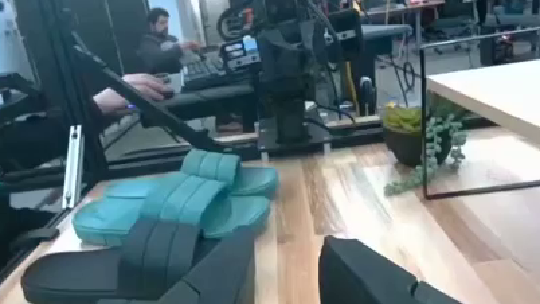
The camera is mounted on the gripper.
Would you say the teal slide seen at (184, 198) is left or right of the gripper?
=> Easy: left.
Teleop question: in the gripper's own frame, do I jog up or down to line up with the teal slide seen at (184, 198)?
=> It's down in the gripper's frame.
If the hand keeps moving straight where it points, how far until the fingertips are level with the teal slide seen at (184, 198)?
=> Roughly 365 mm.
